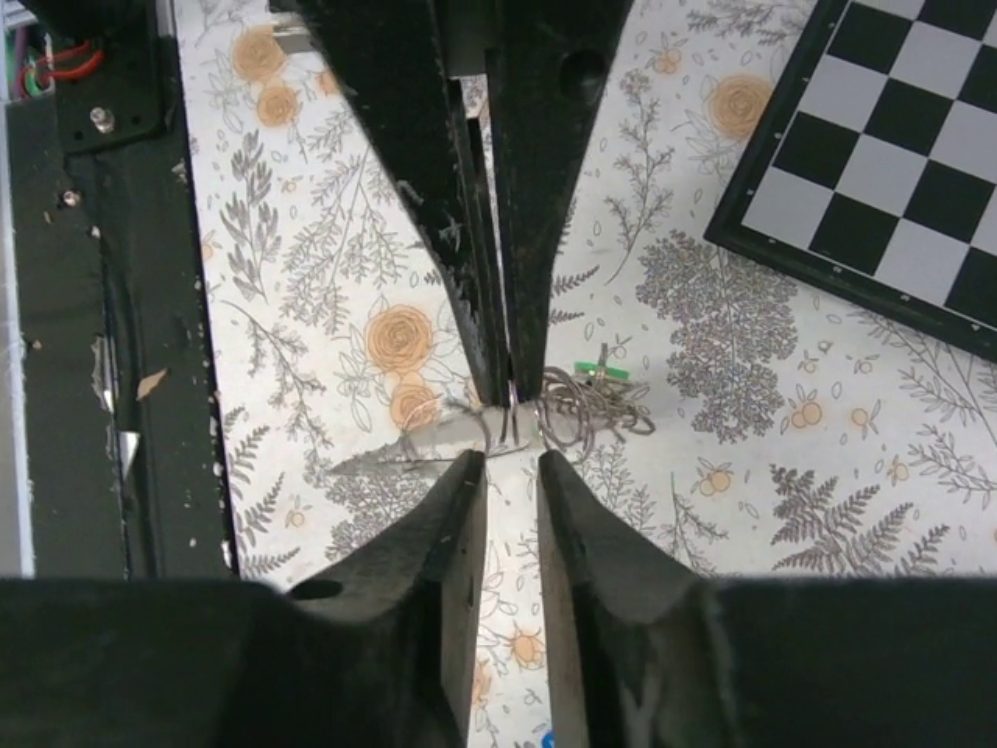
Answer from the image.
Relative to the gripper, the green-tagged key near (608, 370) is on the right.
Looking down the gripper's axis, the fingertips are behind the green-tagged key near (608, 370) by 16.0 cm.
